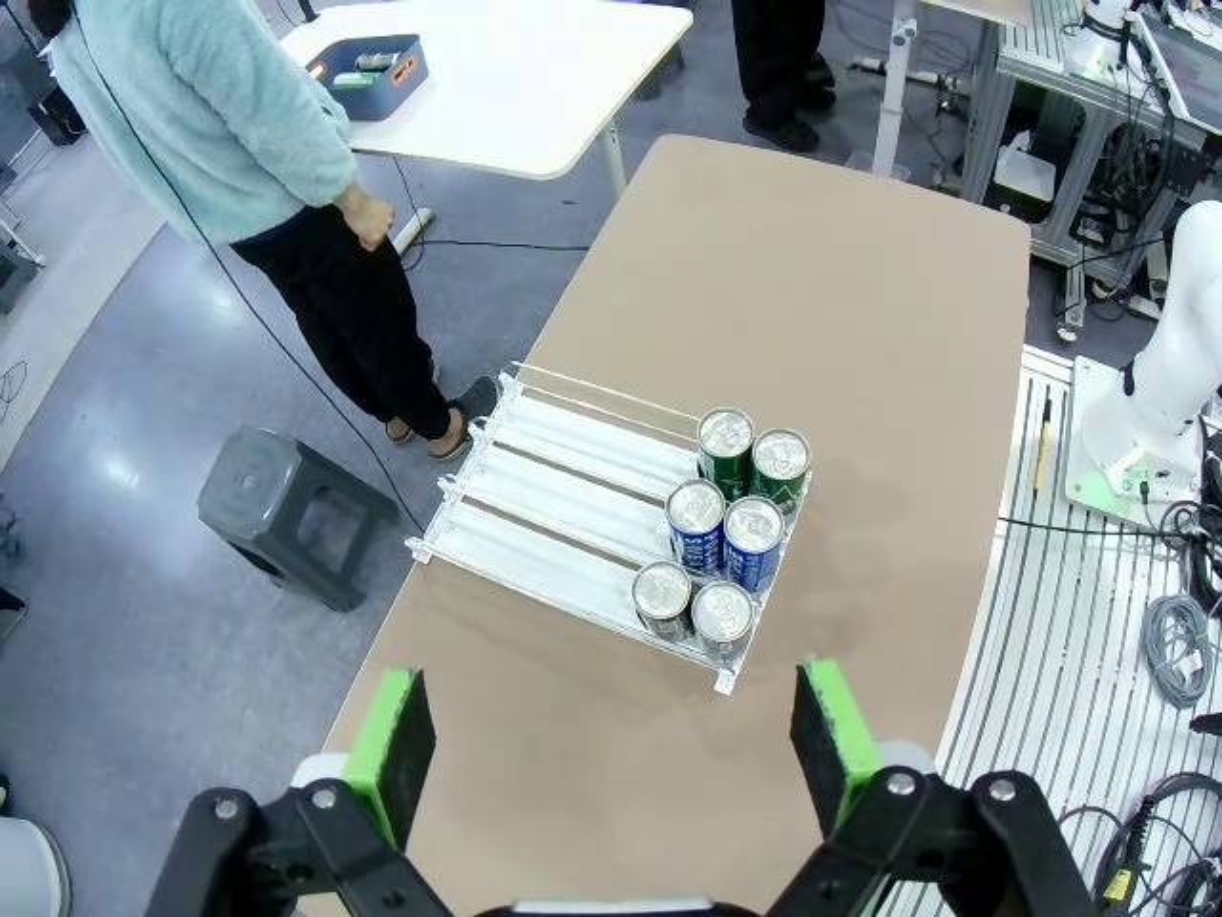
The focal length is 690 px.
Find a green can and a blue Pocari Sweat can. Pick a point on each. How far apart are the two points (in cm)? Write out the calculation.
Green can: at (722, 434), depth ≈ 61.3 cm
Blue Pocari Sweat can: at (697, 505), depth ≈ 58.5 cm
Offset in the image plane ≈ 6.7 cm
Depth offset = 61.3 − 58.5 = 2.8 cm
Distance = √(offset in the image plane² + depth offset²) = √(6.7² + 2.8²) = 7.3 cm
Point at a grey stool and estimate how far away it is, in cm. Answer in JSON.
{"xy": [264, 478], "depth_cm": 142.4}
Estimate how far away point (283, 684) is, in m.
1.62
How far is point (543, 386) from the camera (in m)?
0.83
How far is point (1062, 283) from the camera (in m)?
1.82
